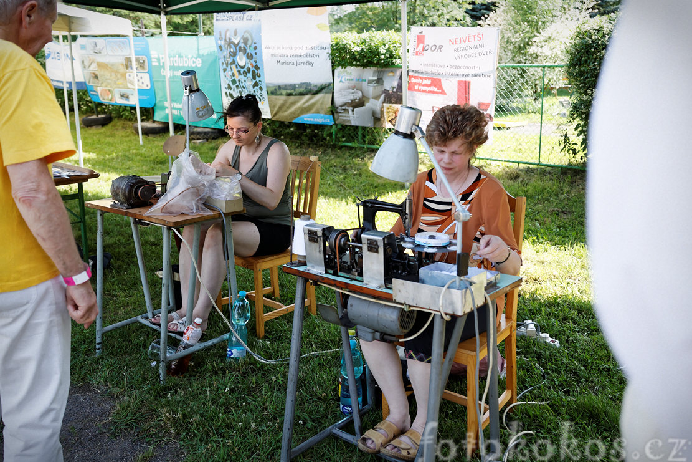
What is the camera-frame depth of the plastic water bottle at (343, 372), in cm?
250.0
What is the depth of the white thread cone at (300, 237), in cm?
206.2
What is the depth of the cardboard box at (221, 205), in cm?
294.1
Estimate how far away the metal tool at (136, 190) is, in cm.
295.9
